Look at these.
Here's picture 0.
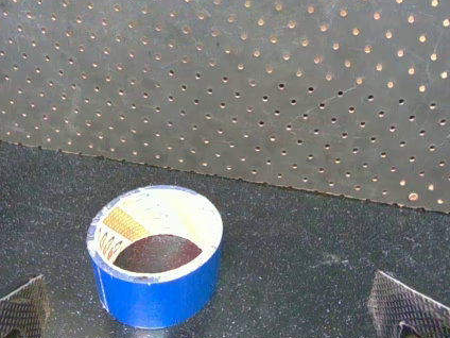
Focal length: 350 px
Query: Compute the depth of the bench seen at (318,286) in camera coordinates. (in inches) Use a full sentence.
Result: As far as I can tell, the bench seen at (318,286) is 10.2 inches from the camera.
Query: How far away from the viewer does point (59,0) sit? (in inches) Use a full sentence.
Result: The distance from the camera to point (59,0) is 12.1 inches.
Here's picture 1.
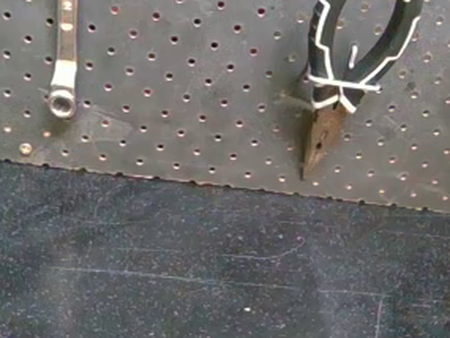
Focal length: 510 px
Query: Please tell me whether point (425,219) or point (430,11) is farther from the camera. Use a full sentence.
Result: Given point (425,219) and point (430,11), the farther one from the lens is point (425,219).
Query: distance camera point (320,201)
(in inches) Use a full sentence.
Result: The depth of point (320,201) is 15.2 inches.
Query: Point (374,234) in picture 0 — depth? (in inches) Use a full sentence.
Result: Point (374,234) in picture 0 lies at roughly 12.2 inches from the camera.
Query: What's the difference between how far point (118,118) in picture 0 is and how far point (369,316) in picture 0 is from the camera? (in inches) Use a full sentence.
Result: Seen from the camera, point (118,118) in picture 0 lies further off than point (369,316) in picture 0 by about 4.4 inches.
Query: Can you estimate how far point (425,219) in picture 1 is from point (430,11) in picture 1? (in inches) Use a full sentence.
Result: distance from point (430,11) in picture 1 to point (425,219) in picture 1 is roughly 6.1 inches
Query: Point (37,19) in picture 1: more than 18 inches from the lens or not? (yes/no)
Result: no
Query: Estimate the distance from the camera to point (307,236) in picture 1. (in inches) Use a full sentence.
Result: The camera sees point (307,236) in picture 1 at a depth of 13.8 inches.
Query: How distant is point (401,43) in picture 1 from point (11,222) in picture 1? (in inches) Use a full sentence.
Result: Measured in 3D, the distance from point (11,222) in picture 1 to point (401,43) in picture 1 is 9.9 inches.
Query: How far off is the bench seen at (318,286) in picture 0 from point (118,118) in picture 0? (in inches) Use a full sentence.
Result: A string stretched from point (118,118) in picture 0 to the bench seen at (318,286) in picture 0 would measure 9.7 inches.
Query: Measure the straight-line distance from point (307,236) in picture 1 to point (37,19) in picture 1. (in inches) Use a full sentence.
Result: The 3D distance between point (307,236) in picture 1 and point (37,19) in picture 1 comes to 8.8 inches.
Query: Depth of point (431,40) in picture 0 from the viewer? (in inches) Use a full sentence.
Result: The distance between the lens and point (431,40) in picture 0 is 10.8 inches.
